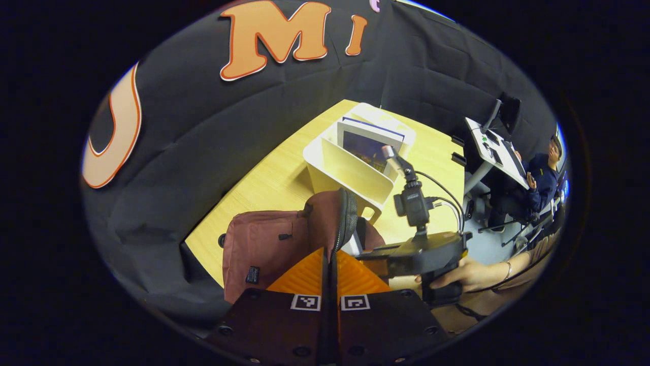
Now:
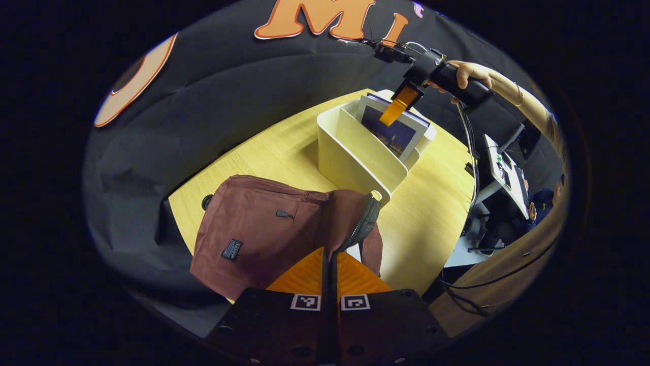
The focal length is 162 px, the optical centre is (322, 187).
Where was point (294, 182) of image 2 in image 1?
[293, 208]
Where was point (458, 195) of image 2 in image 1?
[449, 190]
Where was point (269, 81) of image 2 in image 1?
[250, 121]
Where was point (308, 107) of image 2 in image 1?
[292, 133]
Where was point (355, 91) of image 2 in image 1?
[333, 105]
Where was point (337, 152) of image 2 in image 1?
[327, 181]
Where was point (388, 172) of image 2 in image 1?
[376, 188]
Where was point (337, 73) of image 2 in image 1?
[311, 96]
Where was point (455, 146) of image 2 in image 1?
[438, 138]
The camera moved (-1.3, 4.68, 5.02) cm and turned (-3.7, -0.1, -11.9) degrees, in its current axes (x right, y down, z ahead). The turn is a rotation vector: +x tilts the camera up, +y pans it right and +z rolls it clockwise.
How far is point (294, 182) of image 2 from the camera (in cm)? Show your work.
Same point in image 1: (293, 208)
Lens distortion: small
Corrected for the turn = (293, 208) rotated by (3.7, 0.1, 11.9) degrees = (291, 191)
Disparity in y = 191 - 182 = 9 px, too small to triangulate
Estimated depth ≈ 45.9 cm
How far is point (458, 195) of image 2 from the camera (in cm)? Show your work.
Same point in image 1: (449, 190)
Lens distortion: too large to triangulate
Estimated depth ≈ 47.5 cm
